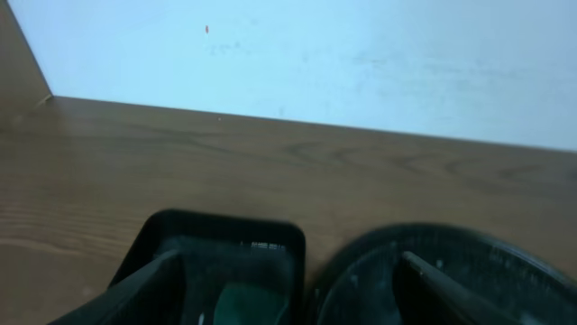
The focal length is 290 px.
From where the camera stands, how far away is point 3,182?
42.3 centimetres

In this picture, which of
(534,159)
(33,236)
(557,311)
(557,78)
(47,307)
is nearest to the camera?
(47,307)

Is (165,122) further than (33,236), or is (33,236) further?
(165,122)

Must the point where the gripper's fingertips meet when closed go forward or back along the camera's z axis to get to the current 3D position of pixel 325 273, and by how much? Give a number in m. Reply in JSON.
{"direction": "forward", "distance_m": 0.247}

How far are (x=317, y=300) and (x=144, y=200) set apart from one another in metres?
0.274

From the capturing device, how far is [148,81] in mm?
574

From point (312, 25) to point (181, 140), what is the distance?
0.303 metres

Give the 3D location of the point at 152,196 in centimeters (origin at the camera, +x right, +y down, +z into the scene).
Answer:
(-20.1, 4.8, 42.3)

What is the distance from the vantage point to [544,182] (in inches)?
20.20

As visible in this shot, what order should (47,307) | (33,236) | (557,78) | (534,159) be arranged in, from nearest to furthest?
(47,307) < (33,236) < (557,78) < (534,159)

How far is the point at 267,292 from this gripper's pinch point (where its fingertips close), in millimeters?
221

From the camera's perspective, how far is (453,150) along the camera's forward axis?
56.9cm

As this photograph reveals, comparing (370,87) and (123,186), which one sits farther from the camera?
(370,87)

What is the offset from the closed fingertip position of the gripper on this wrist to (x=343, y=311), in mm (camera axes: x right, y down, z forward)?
(56, 125, 216)

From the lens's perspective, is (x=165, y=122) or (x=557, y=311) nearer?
(x=557, y=311)

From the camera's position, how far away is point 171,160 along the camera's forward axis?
1.597ft

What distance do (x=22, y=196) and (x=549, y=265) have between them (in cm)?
70.3

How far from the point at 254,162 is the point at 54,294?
305mm

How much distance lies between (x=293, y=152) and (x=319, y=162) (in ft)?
0.172

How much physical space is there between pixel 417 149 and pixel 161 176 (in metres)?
0.461

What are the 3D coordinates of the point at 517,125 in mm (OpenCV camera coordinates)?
(452, -76, 576)

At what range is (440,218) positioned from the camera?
428mm

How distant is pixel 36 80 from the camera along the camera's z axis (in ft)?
1.898

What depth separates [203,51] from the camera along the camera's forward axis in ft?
1.709

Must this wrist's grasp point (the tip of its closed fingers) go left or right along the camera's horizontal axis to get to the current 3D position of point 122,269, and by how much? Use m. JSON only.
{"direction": "left", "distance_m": 0.167}

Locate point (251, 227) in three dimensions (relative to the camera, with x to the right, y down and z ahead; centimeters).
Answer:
(-4.9, 7.8, 36.0)

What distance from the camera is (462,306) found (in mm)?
61
